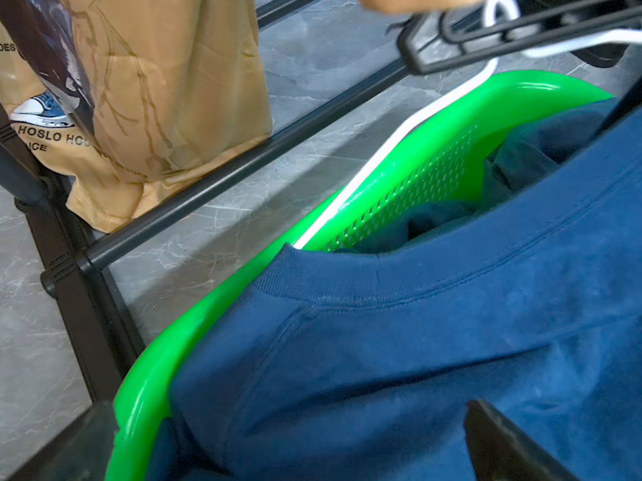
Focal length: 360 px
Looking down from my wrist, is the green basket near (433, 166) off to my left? nope
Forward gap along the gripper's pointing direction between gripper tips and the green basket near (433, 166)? around 18.0cm
